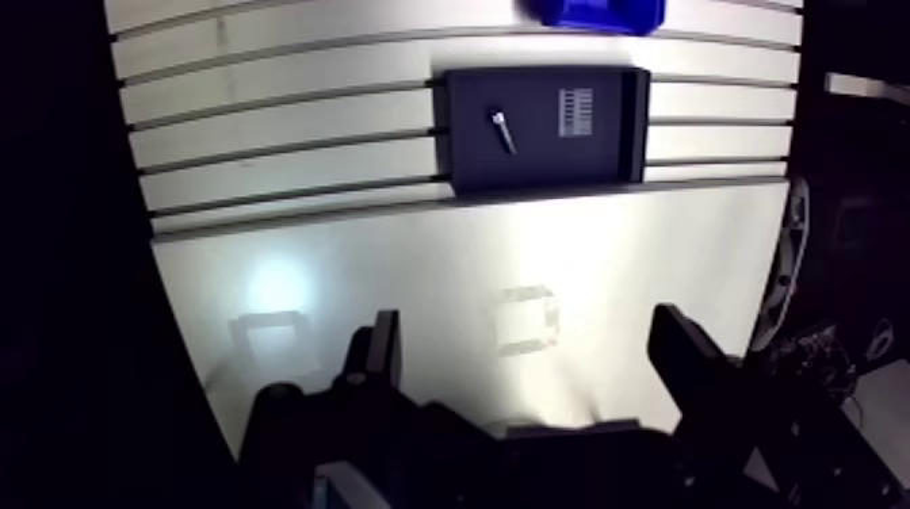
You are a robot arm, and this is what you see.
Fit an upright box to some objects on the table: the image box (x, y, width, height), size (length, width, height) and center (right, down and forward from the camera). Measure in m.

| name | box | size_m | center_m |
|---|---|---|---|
| black tray | [440, 66, 210, 130] | [0.209, 0.131, 0.025] | [0.096, -0.125, 0.513] |

